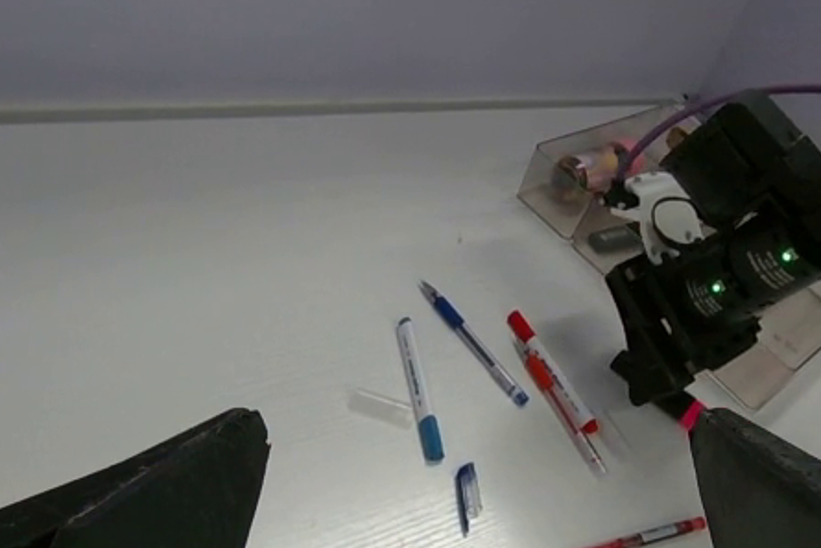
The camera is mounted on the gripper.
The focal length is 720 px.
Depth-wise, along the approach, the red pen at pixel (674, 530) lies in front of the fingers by 13.4 centimeters.
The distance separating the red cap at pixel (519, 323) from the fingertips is 44.2 centimeters.
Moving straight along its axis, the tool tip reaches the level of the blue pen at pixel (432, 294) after 31.6 centimeters.
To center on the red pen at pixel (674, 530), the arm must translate right.
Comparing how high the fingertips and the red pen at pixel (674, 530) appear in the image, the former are higher.
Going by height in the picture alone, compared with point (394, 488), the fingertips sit higher.
